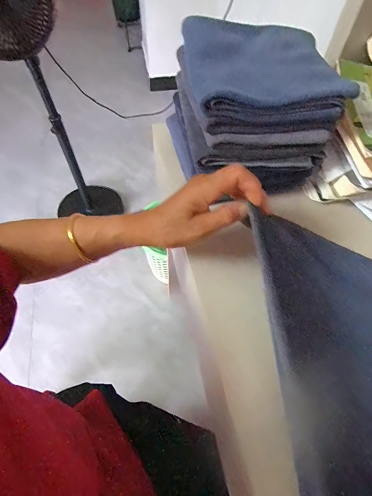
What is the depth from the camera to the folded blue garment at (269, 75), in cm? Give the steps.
Opposite edges: (183, 86), (358, 86)
Physical span parallel to the image plane: about 21.8 cm
Apparent span = 358 - 183 = 175 px
Focal length: about 290 px
Depth = focal length * physical span / apparent span = 290 * 21.8 / 175 = 36.1 cm
